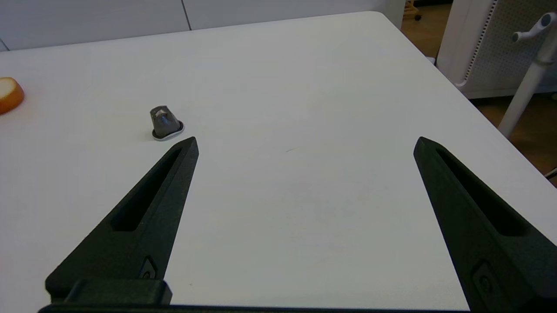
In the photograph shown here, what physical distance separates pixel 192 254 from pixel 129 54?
0.477 meters

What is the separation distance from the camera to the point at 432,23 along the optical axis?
2.270 meters

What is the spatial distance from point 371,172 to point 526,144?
1.375m

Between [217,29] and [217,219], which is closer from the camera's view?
[217,219]

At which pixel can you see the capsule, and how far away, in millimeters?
[164,123], 280 millimeters

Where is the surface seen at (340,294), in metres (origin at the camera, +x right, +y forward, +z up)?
(0.035, 0.163, -0.080)

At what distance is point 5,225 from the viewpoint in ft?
0.719

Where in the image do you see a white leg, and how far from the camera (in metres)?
[528,82], 0.990 metres

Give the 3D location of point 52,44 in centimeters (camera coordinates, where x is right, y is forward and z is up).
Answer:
(-48.9, 60.3, 24.6)

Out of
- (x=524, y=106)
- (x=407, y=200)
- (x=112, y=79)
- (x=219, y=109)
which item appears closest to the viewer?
(x=407, y=200)

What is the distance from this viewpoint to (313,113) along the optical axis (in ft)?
1.000

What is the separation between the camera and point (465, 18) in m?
1.302

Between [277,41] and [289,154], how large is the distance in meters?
0.313

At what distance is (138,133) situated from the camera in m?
0.303

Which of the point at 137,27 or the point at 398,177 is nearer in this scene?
the point at 398,177

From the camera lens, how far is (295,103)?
0.326m

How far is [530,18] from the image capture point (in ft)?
3.781

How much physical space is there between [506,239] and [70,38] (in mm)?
777

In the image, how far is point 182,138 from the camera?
0.288 m
